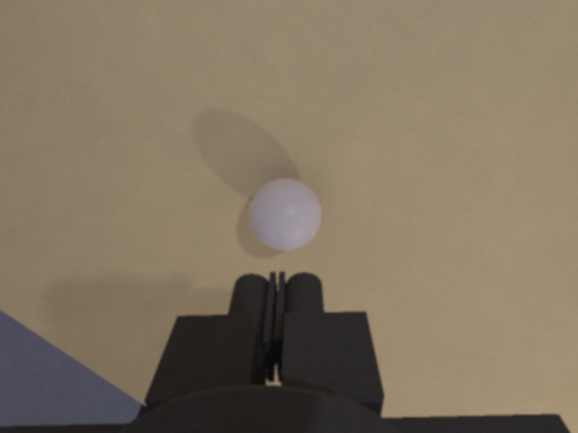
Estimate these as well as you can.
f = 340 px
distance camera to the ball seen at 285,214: 17 centimeters.
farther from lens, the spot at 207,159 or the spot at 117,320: The spot at 117,320.
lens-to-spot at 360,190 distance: 20 centimeters.
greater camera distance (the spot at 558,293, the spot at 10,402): The spot at 10,402.
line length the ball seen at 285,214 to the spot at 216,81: 7 centimeters.
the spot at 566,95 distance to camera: 17 centimeters.
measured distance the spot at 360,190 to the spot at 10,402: 278 centimeters.
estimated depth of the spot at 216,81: 17 centimeters.
